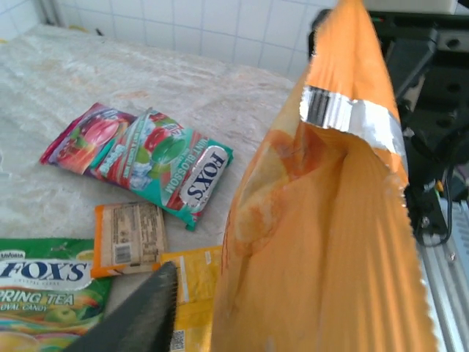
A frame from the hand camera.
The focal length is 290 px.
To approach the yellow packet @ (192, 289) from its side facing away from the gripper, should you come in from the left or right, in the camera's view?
Left
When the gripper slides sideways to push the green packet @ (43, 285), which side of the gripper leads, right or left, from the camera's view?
Left
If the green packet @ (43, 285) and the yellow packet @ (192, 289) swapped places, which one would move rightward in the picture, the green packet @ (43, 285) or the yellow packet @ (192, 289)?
The green packet
